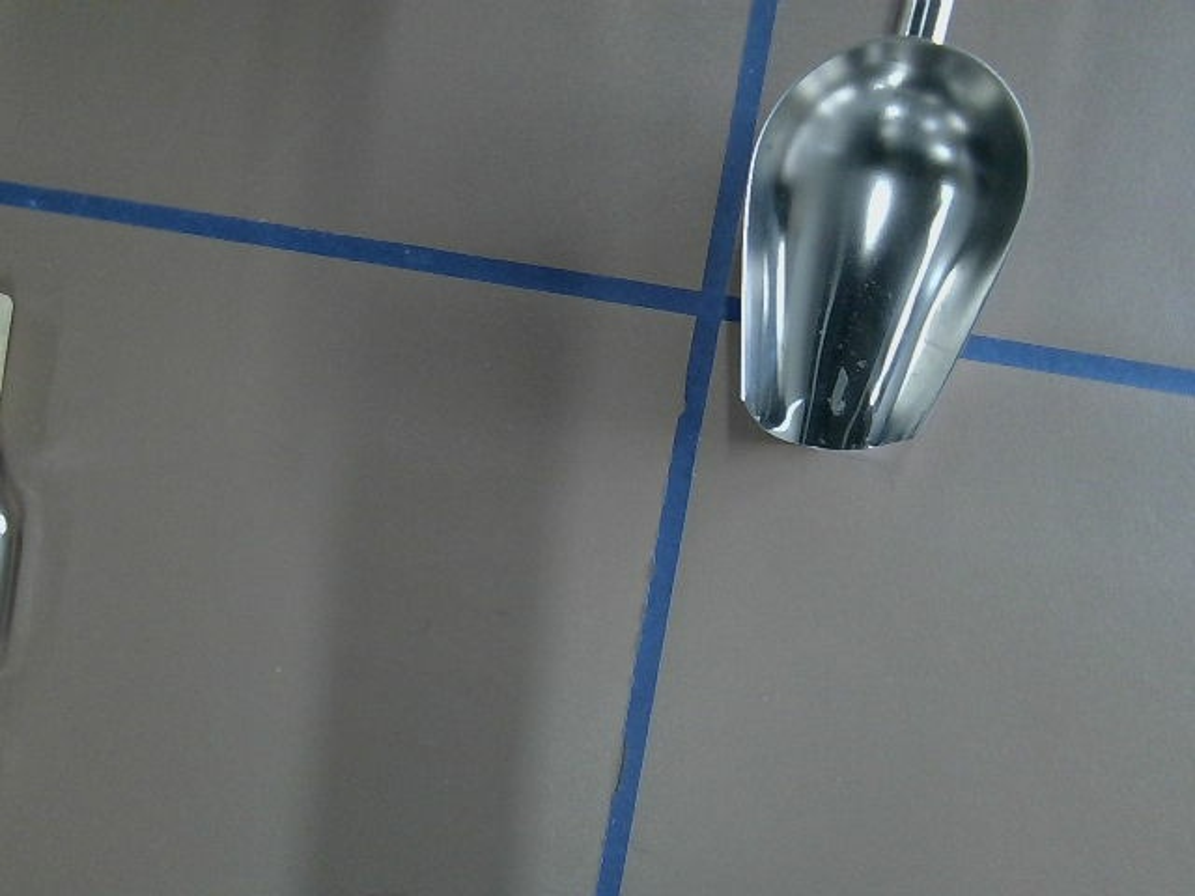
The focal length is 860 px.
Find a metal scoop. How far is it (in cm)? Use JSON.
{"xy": [889, 167], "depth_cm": 30.2}
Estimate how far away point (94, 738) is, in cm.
36.7
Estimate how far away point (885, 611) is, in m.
0.348
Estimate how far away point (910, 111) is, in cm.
29.7
